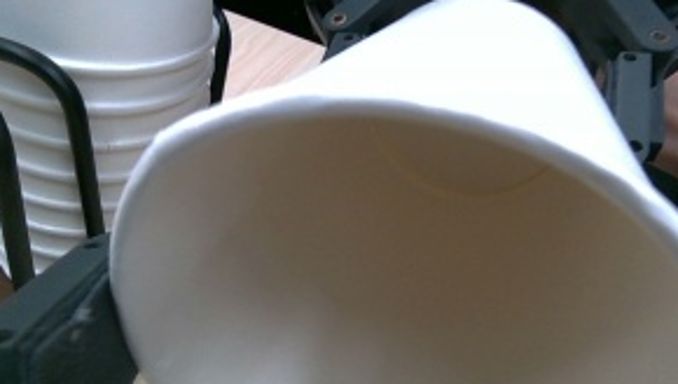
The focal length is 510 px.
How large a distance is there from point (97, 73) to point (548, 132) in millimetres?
149

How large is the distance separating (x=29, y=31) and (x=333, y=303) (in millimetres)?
121

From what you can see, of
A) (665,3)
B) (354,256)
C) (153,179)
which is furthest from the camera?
(665,3)

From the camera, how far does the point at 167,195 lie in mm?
66

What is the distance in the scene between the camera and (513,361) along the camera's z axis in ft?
0.293

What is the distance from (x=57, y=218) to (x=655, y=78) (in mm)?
199

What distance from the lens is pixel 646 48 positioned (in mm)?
130

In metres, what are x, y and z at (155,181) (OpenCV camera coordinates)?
(-0.022, -0.001, 0.062)

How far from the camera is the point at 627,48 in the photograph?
0.136 m

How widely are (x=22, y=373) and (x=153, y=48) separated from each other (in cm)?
12.8

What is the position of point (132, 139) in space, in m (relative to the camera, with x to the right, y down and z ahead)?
(-0.072, -0.018, 0.176)

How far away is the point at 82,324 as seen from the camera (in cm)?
6.5

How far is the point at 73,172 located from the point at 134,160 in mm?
20

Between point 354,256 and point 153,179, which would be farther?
point 354,256

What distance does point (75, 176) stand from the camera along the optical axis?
177 millimetres

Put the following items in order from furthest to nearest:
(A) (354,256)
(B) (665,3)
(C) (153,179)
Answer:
1. (B) (665,3)
2. (A) (354,256)
3. (C) (153,179)

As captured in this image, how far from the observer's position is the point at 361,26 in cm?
16.0

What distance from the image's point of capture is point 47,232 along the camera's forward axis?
192 millimetres

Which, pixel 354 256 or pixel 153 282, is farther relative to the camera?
pixel 354 256

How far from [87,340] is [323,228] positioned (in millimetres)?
57

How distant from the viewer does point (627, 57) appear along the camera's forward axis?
130 millimetres

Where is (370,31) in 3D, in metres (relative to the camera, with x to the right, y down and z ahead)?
(0.010, -0.051, 0.165)

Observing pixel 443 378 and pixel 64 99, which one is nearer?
pixel 443 378
